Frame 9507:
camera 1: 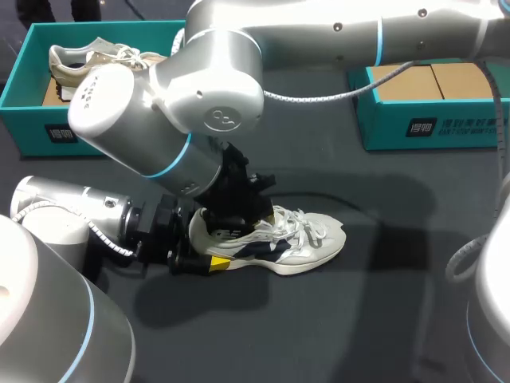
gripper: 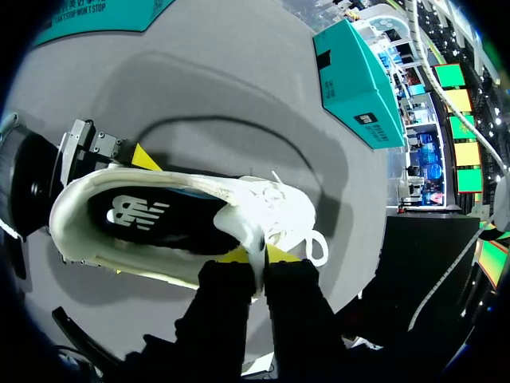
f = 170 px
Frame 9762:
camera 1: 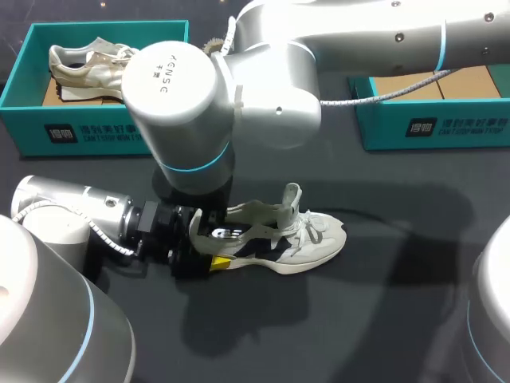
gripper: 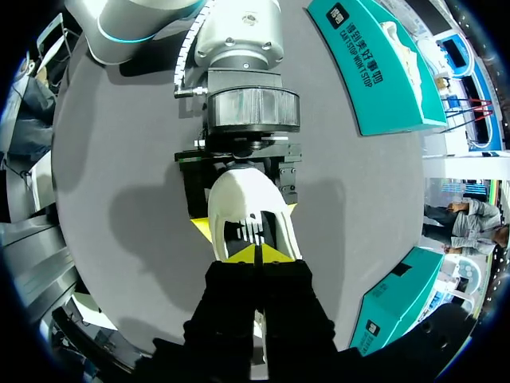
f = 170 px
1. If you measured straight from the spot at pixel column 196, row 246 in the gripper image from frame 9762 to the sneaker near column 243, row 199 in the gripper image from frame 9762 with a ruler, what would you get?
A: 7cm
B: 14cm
B
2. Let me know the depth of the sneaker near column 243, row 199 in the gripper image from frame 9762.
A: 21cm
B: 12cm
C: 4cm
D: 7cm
B
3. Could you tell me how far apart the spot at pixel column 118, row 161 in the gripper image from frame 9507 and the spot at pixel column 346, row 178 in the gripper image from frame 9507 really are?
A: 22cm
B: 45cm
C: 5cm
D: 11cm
B
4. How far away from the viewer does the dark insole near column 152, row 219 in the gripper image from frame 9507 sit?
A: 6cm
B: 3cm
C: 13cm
C
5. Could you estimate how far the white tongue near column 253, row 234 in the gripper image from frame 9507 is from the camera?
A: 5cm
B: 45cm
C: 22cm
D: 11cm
D
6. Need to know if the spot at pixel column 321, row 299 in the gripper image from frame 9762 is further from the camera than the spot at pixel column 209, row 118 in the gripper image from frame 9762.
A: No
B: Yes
B
